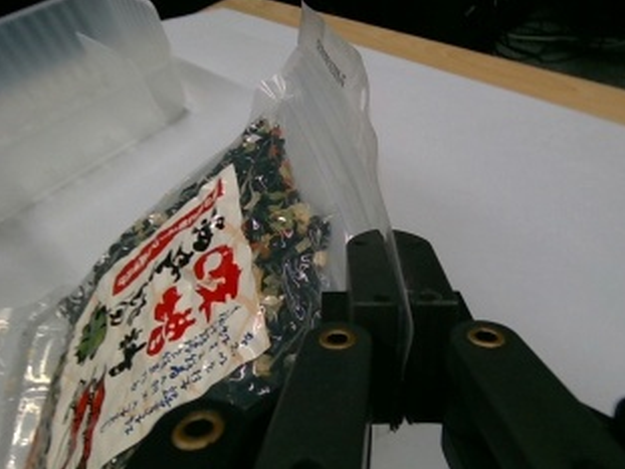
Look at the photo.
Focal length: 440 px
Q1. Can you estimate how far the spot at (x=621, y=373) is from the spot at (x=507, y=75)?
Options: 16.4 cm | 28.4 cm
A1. 28.4 cm

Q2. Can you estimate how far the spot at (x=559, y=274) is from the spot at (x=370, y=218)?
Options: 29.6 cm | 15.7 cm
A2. 15.7 cm

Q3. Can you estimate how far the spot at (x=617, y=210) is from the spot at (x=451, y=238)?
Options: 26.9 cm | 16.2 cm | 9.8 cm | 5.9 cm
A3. 9.8 cm

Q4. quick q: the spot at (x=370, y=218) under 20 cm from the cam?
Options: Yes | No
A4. Yes

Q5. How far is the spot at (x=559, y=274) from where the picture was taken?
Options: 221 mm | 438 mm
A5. 221 mm

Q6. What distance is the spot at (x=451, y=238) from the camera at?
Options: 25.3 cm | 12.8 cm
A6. 25.3 cm

